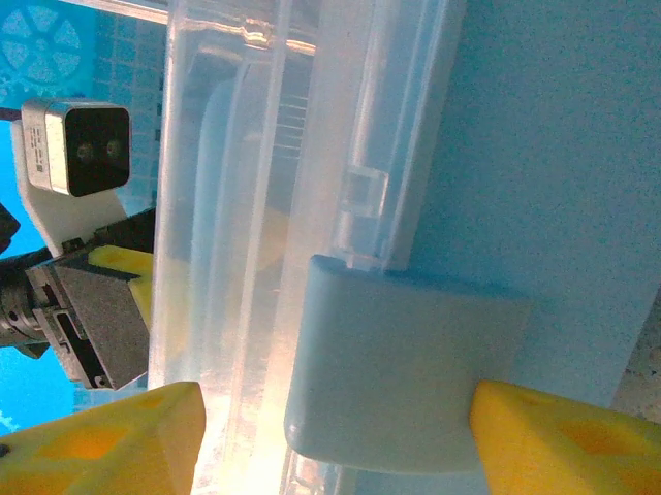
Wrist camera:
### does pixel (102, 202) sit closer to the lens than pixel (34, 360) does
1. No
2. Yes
2. Yes

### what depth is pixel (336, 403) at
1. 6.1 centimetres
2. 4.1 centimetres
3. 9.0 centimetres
3. 9.0 centimetres

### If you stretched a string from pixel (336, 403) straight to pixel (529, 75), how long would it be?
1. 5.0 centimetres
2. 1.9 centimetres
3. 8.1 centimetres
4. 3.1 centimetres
3. 8.1 centimetres

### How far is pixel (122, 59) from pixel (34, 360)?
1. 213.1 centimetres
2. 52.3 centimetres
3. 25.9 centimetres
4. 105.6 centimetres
2. 52.3 centimetres

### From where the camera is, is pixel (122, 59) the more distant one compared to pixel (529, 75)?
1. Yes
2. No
1. Yes

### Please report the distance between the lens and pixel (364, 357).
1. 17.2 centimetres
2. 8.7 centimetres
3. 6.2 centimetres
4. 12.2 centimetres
2. 8.7 centimetres

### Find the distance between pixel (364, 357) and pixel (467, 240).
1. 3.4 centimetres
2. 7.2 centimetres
1. 3.4 centimetres

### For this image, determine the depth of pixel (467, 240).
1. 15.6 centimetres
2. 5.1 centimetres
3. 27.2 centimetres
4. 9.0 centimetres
4. 9.0 centimetres

